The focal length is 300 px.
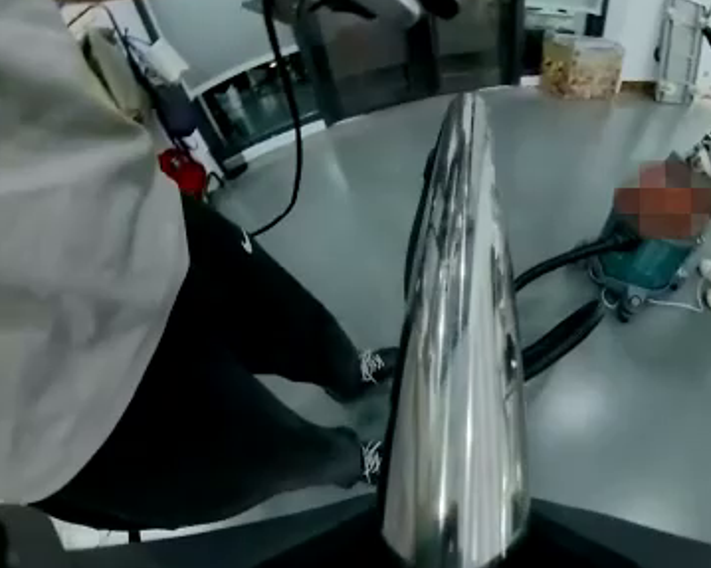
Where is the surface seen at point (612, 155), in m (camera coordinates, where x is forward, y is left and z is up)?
(1.408, -1.496, 0.911)

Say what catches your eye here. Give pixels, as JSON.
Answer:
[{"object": "wand", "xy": [460, 351]}]

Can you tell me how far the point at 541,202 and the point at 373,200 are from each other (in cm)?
84.3

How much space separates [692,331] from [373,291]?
4.055ft

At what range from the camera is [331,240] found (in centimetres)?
149.4

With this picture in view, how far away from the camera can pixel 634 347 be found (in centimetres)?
68.3

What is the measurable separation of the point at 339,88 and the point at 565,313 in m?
2.43

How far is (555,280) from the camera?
954mm

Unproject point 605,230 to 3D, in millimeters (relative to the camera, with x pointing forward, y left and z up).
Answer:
(798, -813, 227)

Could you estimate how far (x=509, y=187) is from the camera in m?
1.39

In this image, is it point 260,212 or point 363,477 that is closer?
point 363,477

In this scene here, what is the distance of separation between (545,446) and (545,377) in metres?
0.22

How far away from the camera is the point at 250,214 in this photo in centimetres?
195.3

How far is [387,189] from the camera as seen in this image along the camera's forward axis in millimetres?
1653

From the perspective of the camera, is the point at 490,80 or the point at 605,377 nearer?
the point at 605,377

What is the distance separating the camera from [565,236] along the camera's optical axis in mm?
1079

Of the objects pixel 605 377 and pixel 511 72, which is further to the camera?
pixel 511 72

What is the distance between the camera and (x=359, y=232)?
4.819ft
